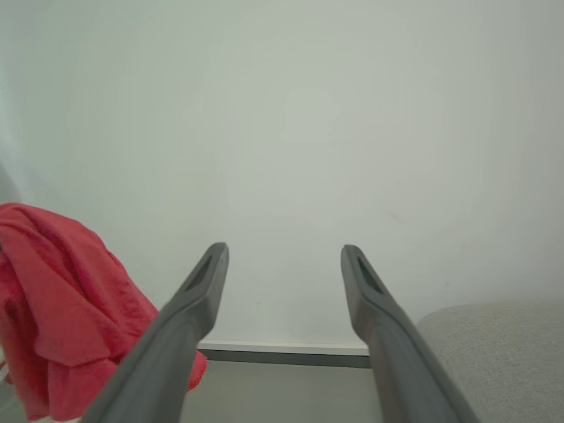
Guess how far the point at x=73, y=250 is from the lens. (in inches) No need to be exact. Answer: Around 9in
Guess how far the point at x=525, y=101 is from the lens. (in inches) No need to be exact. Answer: Around 22in
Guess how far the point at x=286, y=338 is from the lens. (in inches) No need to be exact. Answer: Around 31in
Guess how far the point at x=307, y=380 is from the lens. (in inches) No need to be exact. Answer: Around 29in
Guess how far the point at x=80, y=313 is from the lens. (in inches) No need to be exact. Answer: Around 9in
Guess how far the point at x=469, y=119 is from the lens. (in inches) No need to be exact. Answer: Around 23in
